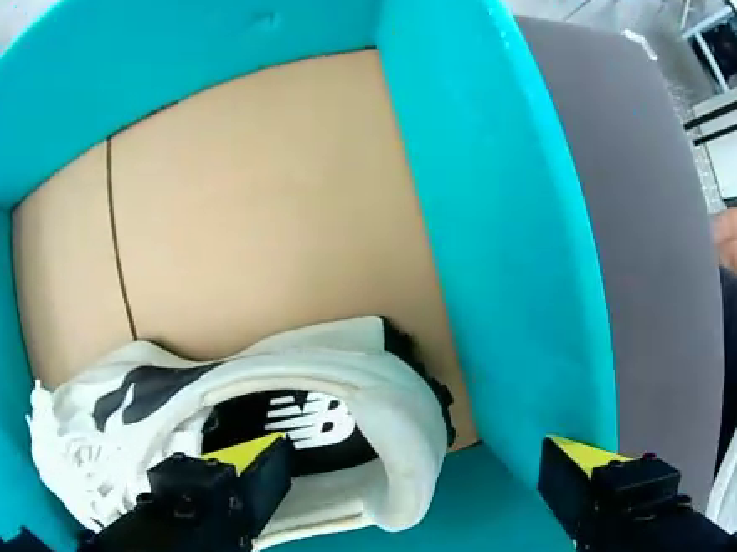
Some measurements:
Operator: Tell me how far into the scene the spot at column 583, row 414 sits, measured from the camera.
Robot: 3.4 inches
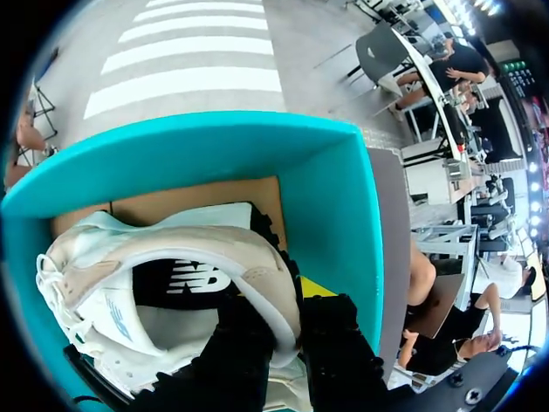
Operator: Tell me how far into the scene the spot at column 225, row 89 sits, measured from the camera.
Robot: 39.1 inches
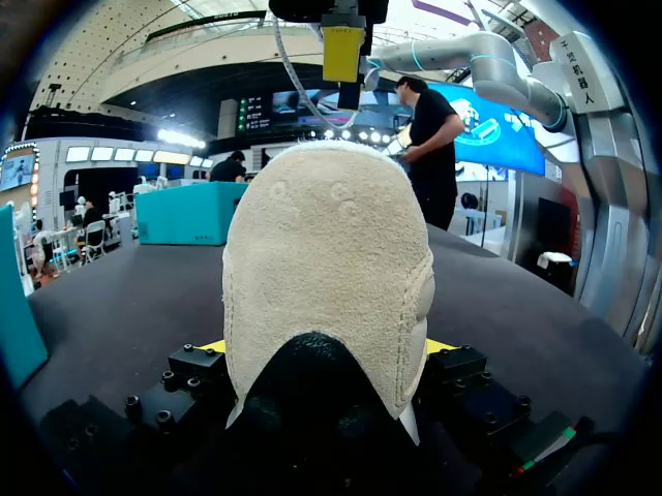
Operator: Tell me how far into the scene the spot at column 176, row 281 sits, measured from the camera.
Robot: 9.8 inches
